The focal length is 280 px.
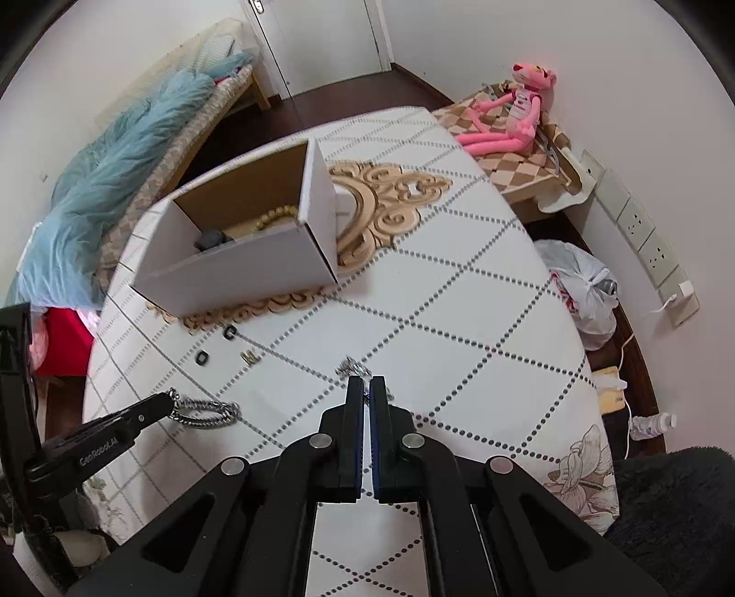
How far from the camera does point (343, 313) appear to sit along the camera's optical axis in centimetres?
20.9

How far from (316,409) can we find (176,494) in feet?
0.516

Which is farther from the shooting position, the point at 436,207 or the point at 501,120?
the point at 501,120

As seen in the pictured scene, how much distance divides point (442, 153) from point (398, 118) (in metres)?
0.122

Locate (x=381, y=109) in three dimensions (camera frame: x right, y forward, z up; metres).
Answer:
(0.089, 1.290, 1.134)

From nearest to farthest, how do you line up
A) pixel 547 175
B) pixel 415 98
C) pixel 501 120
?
1. pixel 547 175
2. pixel 501 120
3. pixel 415 98

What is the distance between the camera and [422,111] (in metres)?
0.341

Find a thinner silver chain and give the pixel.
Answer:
(351, 366)

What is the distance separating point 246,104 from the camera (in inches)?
68.75

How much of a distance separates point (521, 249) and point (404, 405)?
152 mm

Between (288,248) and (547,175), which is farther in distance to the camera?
(547,175)

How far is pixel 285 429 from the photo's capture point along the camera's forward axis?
6.96 inches

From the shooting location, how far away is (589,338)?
1.557 ft

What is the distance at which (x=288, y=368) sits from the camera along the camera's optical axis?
19.8 centimetres

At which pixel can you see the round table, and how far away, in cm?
(459, 321), 18.6 cm

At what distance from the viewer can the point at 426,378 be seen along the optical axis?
0.174 metres

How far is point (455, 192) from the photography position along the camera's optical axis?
0.802ft

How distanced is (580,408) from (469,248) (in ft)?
0.483

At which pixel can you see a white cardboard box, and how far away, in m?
(239, 271), 0.193 m

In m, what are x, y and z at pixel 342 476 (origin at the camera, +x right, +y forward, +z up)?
(-0.006, 0.069, -0.045)
